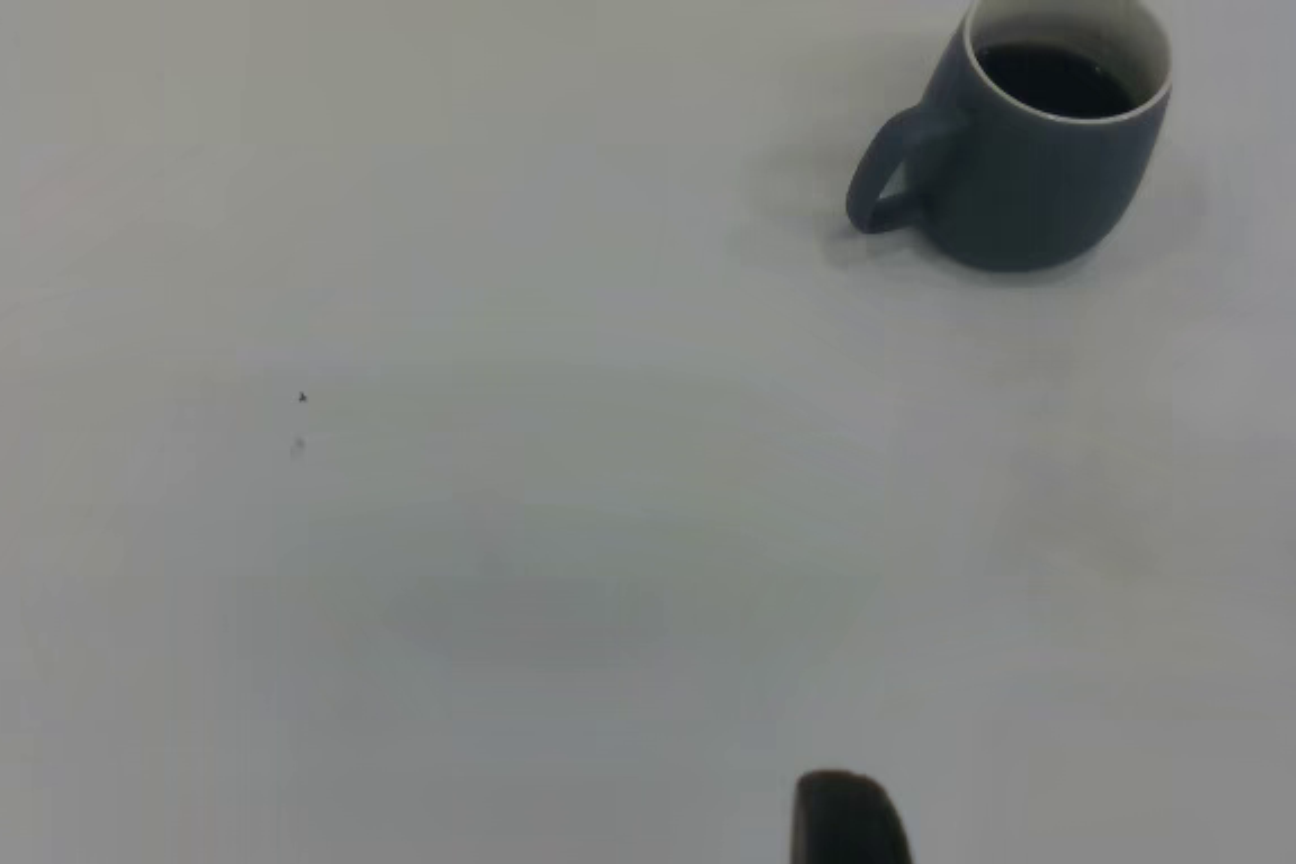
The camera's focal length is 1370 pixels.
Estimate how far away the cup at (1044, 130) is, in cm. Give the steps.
Actual span ≈ 8.8 cm
Opposite edges: (925, 93), (1147, 162)
Span in pixels = sqrt((1147 - 925)^2 + (162 - 93)^2) = 232 px
Depth = focal length * actual span / span in pixels = 1370 * 8.8 / 232 = 52.0 cm
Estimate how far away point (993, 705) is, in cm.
50.7
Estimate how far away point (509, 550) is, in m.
0.530
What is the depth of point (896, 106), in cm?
62.4
